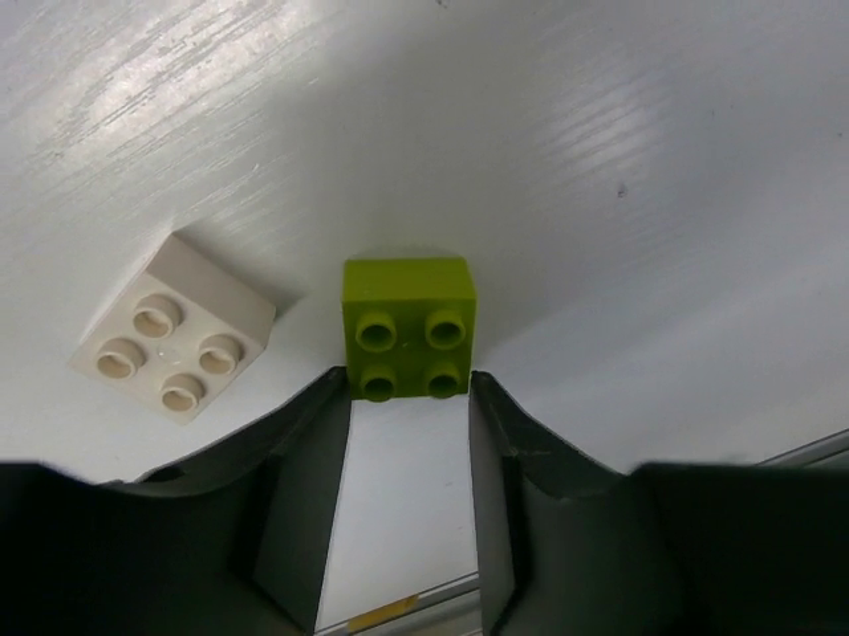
Operator: In pixel coordinates, is x of the cream lego near 173,338 minus x of the lime green lego near 407,312 positive or negative?
Robot: negative
Operator: A mislabeled point sits on the cream lego near 173,338 although it was supposed to mark the lime green lego near 407,312. Is the mistake an offset to the left or right?
Robot: left
